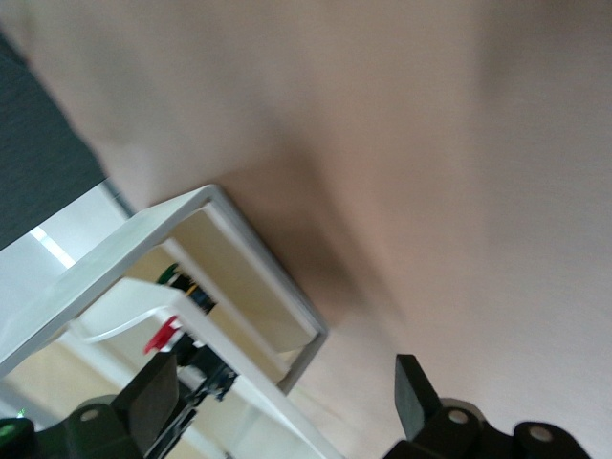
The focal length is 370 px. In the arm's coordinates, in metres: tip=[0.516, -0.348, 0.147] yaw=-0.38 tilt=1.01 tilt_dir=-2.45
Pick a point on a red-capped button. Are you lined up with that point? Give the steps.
Red-capped button: at (164, 334)
Spot straight below the gripper: (437, 177)
Offset right in the image ≈ -0.133 m
Offset up in the image ≈ -0.131 m
Image right, in the arm's axes = (cos(yaw), sin(yaw)) = (cos(-0.38), sin(-0.38)) = (0.929, -0.371)
Image up, in the arm's axes = (-sin(yaw), cos(yaw)) = (0.371, 0.929)
Move = offset right * image right + offset up * image up = -0.133 * (0.929, -0.371) + (-0.131) * (0.371, 0.929) = (-0.172, -0.072) m
Goal = tip + move = (0.516, -0.348) + (-0.172, -0.072) = (0.344, -0.420) m
Length of the move = sqrt((-0.172)^2 + (-0.072)^2) = 0.186 m
Lined up (within 0.02 m)? 0.186 >= 0.02, so no
